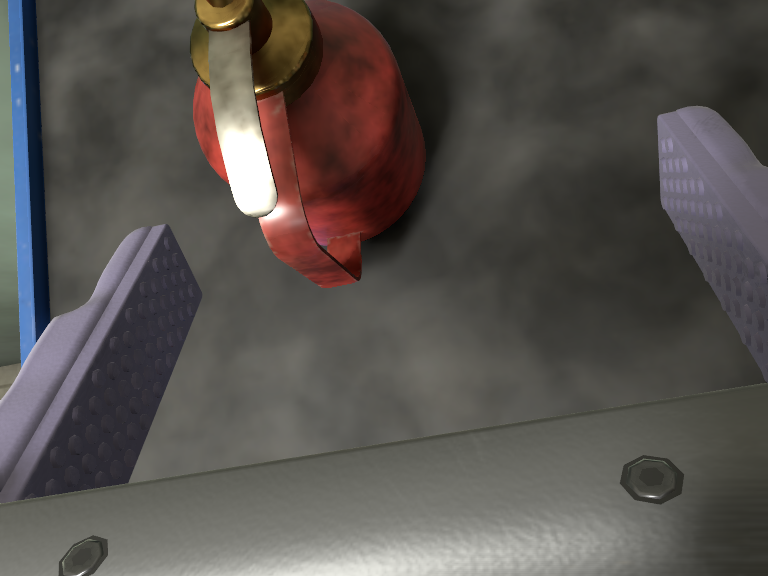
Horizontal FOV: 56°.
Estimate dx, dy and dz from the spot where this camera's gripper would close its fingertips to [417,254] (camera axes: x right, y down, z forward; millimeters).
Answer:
(9, 2, 158)

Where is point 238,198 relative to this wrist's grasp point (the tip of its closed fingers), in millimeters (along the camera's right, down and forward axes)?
(-45, -8, 44)

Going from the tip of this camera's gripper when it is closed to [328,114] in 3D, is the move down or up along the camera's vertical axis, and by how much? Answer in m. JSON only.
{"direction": "up", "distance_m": 0.041}

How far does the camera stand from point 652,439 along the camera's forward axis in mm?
61

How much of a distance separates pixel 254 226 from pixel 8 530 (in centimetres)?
26.2

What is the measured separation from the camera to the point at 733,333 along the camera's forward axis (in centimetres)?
27.9

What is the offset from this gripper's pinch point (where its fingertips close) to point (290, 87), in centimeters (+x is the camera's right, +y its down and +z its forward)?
(-3.4, -4.5, 6.6)

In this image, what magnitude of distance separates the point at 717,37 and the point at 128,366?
281 mm

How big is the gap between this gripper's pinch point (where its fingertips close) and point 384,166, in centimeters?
11.3

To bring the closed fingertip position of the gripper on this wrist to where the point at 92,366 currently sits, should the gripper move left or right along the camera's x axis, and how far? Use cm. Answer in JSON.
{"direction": "left", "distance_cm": 5.3}

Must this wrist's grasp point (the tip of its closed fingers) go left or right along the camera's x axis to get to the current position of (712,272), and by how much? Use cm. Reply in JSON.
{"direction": "right", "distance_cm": 4.9}

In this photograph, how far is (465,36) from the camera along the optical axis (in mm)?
325

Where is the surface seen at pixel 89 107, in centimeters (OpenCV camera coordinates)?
(-14.6, -9.0, 35.8)

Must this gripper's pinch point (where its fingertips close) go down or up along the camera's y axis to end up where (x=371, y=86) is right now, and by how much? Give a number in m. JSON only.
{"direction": "up", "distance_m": 0.052}

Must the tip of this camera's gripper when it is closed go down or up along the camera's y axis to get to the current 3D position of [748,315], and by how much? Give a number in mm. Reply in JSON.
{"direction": "down", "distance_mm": 20}

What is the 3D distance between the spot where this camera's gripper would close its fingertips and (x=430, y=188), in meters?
0.166

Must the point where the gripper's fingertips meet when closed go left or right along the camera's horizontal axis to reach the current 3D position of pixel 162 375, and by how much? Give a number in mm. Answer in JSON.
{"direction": "left", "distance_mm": 48}

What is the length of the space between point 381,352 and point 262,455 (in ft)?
0.220

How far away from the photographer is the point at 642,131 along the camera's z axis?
11.85 inches

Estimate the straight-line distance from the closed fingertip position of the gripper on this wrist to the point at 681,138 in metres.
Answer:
0.054
